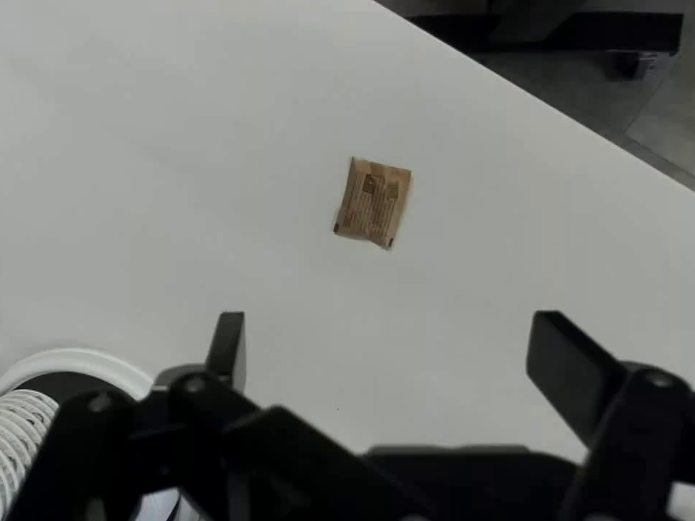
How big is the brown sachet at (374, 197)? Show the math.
Real span ≈ 6.2 cm
Opposite edges: (363, 240), (383, 164)
Apparent span = √((383 − 363)² + (240 − 164)²) = 79 px
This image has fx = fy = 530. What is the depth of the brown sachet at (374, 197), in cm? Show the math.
Distance from the camera = focal length × real span ÷ apparent span = 530 × 6.2 ÷ 79 = 41.6 cm
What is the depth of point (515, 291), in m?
0.416
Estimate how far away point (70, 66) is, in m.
0.451
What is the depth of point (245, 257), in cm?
45.2
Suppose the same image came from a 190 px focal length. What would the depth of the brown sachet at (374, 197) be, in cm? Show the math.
Distance from the camera = focal length × real span ÷ apparent span = 190 × 6.2 ÷ 79 = 14.9 cm
